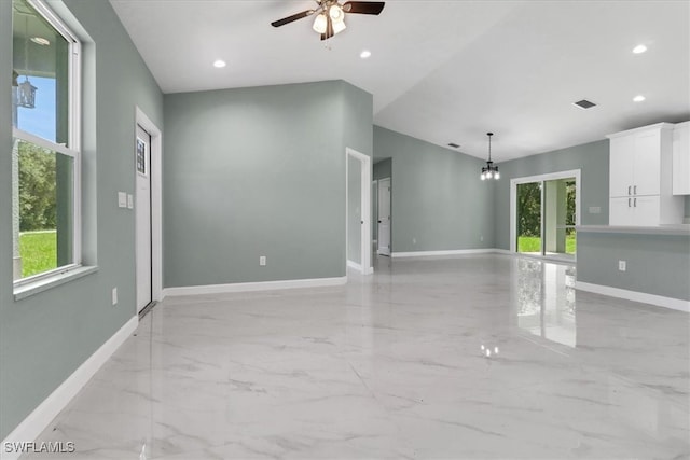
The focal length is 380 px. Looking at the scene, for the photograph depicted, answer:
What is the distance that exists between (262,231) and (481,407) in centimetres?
394

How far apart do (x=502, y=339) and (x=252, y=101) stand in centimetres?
433

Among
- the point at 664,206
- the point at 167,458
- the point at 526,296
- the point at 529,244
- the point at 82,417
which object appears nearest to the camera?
the point at 167,458

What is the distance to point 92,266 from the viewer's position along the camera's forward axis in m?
2.55

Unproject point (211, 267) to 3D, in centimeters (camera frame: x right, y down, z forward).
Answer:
(-182, 52, 516)

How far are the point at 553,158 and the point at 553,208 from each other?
1.18 meters

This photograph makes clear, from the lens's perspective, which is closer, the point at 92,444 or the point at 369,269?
the point at 92,444

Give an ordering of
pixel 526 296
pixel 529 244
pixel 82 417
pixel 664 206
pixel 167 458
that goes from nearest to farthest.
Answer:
pixel 167 458 → pixel 82 417 → pixel 526 296 → pixel 664 206 → pixel 529 244

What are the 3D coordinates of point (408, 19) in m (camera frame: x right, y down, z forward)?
(0.70, -2.33, 4.18)

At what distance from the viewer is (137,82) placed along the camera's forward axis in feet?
12.2

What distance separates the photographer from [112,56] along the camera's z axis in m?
2.99

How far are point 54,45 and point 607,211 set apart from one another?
8.73m

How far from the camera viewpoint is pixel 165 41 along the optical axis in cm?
367

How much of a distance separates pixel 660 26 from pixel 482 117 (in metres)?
3.35

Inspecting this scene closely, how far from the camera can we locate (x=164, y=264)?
497 centimetres

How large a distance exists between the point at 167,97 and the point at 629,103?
276 inches

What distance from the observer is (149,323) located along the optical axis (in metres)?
3.67

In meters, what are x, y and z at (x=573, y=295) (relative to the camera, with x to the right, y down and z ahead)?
(2.95, 0.85, 4.88)

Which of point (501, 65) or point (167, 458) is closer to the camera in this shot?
point (167, 458)

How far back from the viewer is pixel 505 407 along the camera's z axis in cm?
200

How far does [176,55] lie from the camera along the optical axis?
399cm

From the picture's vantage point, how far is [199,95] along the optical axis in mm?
5078

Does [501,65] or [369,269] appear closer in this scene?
[501,65]
